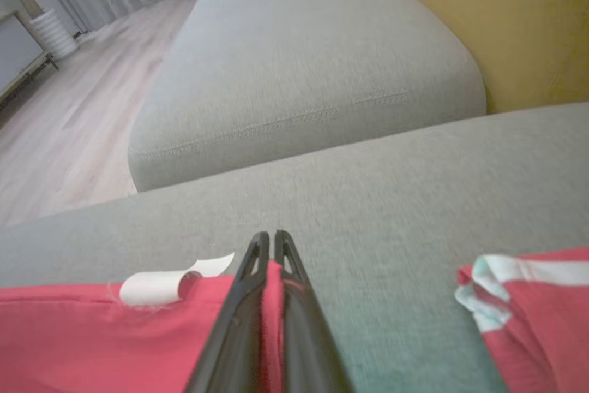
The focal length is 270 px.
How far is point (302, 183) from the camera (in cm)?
23.8
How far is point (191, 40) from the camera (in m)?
0.574
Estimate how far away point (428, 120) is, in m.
0.344
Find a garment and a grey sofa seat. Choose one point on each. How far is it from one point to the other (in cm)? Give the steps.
Garment: pixel (538, 298), depth ~ 9.6 cm
Grey sofa seat: pixel (295, 77), depth ~ 37.6 cm
Difference in the image plane ~ 23.6 cm
Depth difference = 37.6 - 9.6 = 28.0 cm
Distance = sqrt(difference in the image plane**2 + depth difference**2) = sqrt(23.6**2 + 28.0**2) = 36.6 cm
